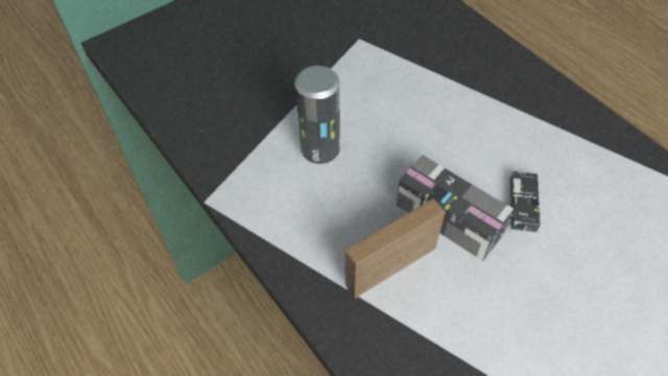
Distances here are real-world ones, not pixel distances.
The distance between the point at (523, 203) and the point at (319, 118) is 0.270 meters.
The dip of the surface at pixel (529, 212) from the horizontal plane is 0 degrees.
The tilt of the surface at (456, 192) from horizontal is 0 degrees.
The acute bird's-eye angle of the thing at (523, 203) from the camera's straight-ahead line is 9 degrees.
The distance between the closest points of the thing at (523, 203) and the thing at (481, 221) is 0.011 meters.
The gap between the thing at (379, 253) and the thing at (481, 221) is 0.014 meters.
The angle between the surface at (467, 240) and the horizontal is 90 degrees.
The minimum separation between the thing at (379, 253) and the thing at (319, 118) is 0.158 meters.
